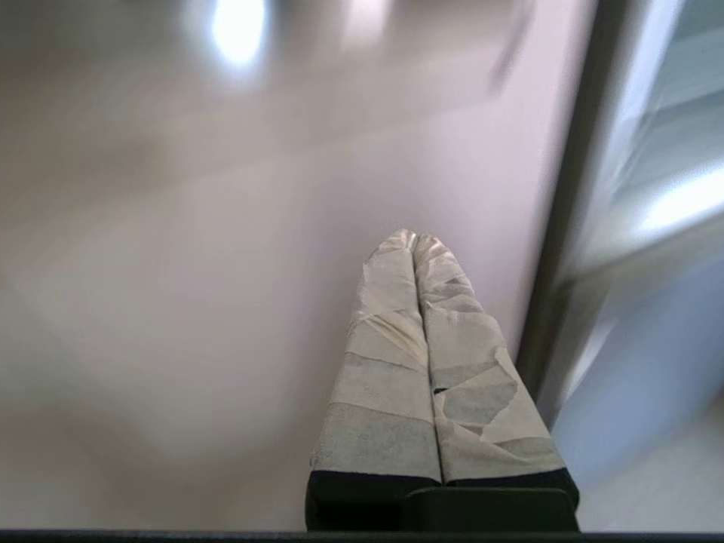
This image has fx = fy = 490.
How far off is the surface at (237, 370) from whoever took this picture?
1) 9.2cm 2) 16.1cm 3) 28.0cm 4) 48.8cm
4

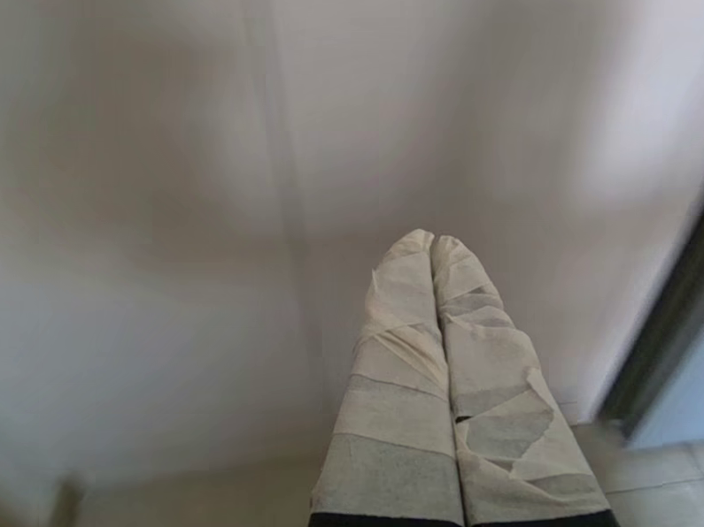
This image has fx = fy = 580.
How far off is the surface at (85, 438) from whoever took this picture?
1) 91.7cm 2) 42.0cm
1

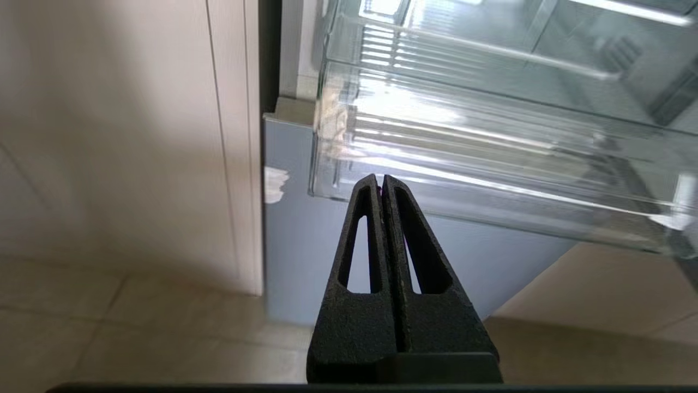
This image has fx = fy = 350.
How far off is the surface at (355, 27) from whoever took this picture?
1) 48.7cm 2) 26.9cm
1

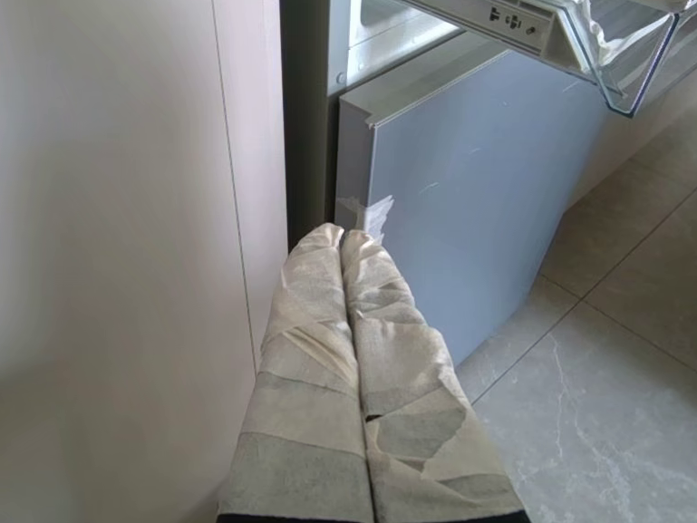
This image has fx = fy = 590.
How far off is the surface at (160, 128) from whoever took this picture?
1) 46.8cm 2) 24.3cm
1

